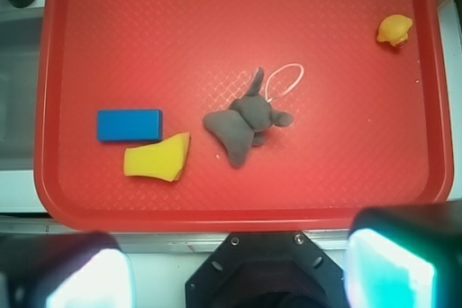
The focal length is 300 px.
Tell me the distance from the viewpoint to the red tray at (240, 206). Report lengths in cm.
28 centimeters
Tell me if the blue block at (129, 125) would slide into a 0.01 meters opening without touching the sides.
no
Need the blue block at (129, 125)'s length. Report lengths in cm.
6 centimeters
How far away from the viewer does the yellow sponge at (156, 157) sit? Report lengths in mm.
260 millimeters
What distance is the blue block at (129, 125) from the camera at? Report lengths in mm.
276 millimeters
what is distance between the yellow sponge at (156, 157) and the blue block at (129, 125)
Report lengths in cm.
4 centimeters
